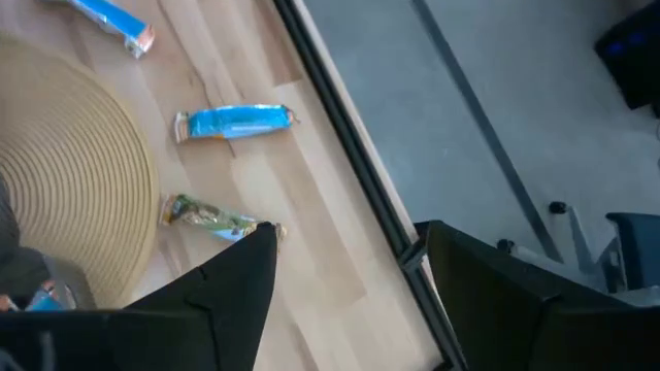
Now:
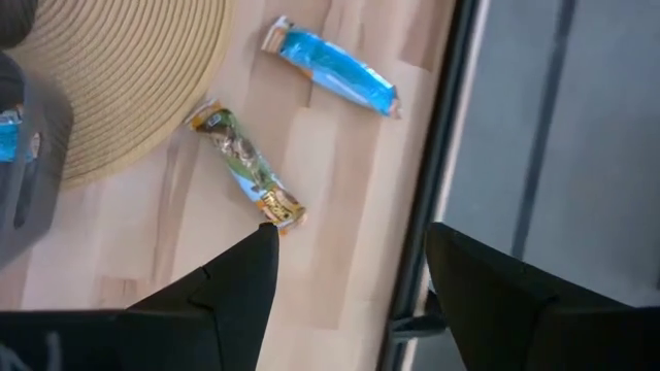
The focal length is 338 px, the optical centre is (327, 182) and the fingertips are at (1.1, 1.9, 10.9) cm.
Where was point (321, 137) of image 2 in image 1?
[258, 170]
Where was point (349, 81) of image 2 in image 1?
[250, 122]
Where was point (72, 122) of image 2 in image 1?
[84, 274]
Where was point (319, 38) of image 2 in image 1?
[210, 109]
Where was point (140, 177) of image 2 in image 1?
[154, 279]
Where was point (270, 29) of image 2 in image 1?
[175, 126]
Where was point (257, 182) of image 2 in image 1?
[233, 227]
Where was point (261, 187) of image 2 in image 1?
[238, 228]
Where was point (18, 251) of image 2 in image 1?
out of view
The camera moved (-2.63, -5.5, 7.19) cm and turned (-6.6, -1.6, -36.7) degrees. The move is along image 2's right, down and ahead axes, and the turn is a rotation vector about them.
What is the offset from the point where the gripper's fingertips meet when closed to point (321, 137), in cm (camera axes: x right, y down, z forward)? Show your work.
Same point in image 1: (258, 170)
Lens distortion: small
Without the rotation = (258, 170) rotated by (6.6, 1.6, 36.7) degrees = (299, 97)
Disparity in y = 97 − 137 = -40 px
Pixels from centre = 97 − 182 = -85 px
Depth = (focal length × move down − pixels from centre × move ahead) / disparity = (338 × (-5.5) − (-85) × 7.19) / (-40) = (-1859 − (-611.15)) / (-40) = -1247.85 / (-40) = 31.2 cm
Right of the camera = (x − centre x) × depth / focal length = (321 − 327) × 31.2 / 338 = -0.6 cm
Down from the camera = (y − centre y) × depth / focal length = (137 − 182) × 31.2 / 338 = -4.2 cm
Offset = (right, down, depth) − fingertips = (-0.6, -4.2, 31.2) − (1.1, 1.9, 10.9) = (-1.7, -6.1, 20.3) cm
If I closed now, would that point be between the fingertips? no
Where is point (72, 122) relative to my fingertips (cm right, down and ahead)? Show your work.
Same point in image 1: (84, 274)
Lens distortion: small
Without the rotation = (84, 274) rotated by (6.6, 1.6, 36.7) degrees = (102, 78)
Disparity in y = 78 − 122 = -44 px
Pixels from centre = 78 − 182 = -104 px
Depth = (focal length × move down − pixels from centre × move ahead) / disparity = (338 × (-5.5) − (-104) × 7.19) / (-44) = (-1859 − (-747.76)) / (-44) = -1111.24 / (-44) = 25.3 cm
Right of the camera ≈ -19.4 cm
Down from the camera ≈ -4.6 cm
Offset = (right, down, depth) − fingertips = (-19.4, -4.6, 25.3) − (1.1, 1.9, 10.9) = (-20.5, -6.5, 14.4) cm
If I closed now, would that point be between the fingertips? no
